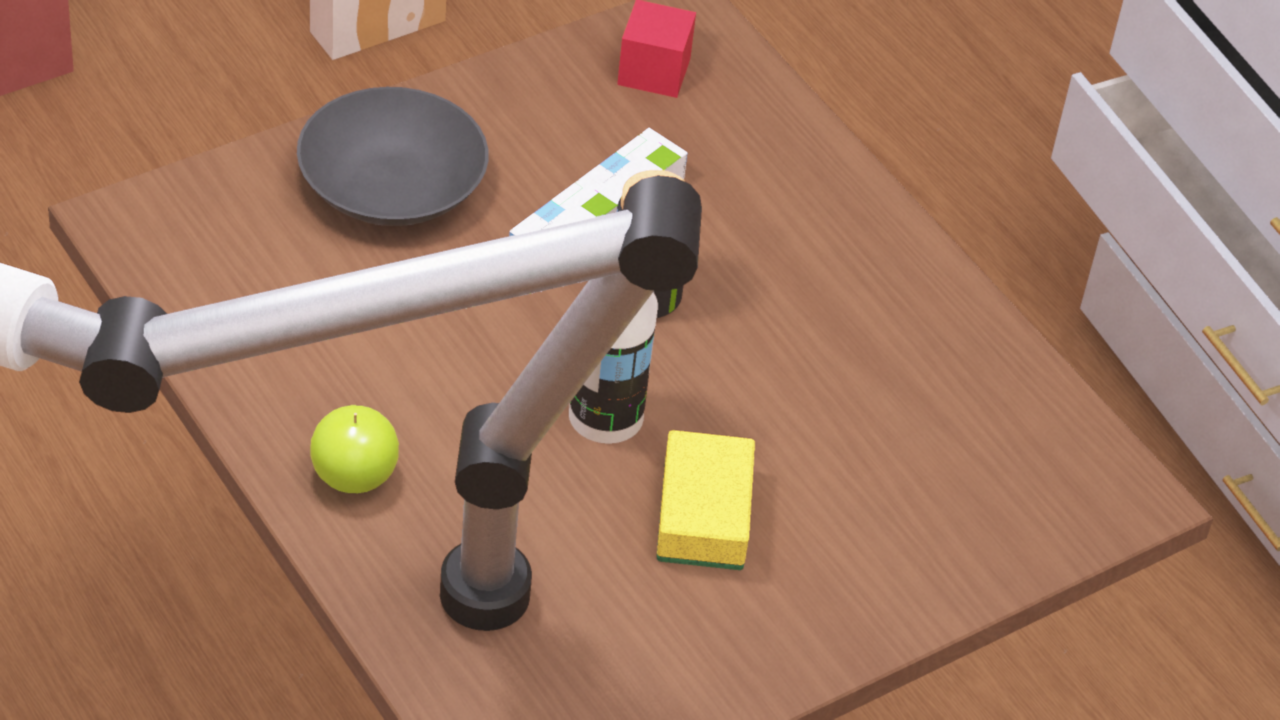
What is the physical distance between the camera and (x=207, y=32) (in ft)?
13.39

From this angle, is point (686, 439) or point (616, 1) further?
point (616, 1)

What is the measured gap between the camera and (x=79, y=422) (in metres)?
3.60

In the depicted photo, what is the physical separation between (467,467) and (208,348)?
0.25 metres

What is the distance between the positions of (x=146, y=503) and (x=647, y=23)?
3.556ft

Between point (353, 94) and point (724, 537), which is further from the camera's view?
point (353, 94)

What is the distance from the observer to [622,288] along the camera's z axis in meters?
2.06

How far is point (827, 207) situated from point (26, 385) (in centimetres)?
132.4

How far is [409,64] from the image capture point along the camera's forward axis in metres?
4.07

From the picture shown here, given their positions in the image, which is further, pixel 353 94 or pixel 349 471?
pixel 353 94

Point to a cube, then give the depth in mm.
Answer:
[656,48], 2723 mm

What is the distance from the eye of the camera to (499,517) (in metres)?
2.25

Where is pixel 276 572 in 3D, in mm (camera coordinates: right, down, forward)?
(-419, 245, 3467)

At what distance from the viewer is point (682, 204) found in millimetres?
2033

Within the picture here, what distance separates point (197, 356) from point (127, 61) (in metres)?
2.08

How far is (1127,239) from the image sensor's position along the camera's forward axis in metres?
3.47

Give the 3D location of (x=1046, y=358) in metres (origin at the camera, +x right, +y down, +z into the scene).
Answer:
(0.348, -0.001, 2.576)

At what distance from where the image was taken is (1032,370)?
256.5 cm
